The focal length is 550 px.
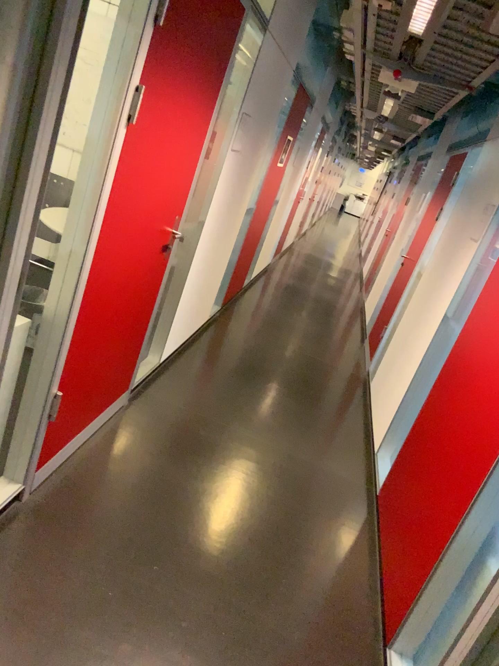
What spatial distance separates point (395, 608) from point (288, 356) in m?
2.83

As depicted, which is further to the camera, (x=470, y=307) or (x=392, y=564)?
(x=470, y=307)

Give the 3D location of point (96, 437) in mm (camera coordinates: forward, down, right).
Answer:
(2740, 552, -758)

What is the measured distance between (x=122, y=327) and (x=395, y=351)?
220cm

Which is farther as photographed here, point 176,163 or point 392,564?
point 176,163

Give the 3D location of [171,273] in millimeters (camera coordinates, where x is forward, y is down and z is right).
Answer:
(3266, -311, -457)

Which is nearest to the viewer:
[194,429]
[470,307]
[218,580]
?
[218,580]

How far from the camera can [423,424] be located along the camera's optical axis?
2.60 m

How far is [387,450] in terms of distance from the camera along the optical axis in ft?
9.99

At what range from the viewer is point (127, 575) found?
2.01m

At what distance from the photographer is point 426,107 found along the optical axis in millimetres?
4297

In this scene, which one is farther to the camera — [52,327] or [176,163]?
[176,163]

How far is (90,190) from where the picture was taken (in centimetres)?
180

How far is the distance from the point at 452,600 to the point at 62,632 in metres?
1.26

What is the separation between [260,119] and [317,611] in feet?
9.80

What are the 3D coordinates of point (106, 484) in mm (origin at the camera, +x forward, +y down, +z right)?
(2438, 698, -628)

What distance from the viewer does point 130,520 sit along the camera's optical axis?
228cm

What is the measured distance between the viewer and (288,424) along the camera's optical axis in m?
3.64

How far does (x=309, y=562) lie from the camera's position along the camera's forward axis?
243cm

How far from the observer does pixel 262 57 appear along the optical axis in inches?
125

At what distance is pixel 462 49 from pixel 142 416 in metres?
2.50

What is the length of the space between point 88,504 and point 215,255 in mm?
2335

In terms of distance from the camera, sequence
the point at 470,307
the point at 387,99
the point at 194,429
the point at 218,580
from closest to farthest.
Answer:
the point at 218,580
the point at 470,307
the point at 194,429
the point at 387,99
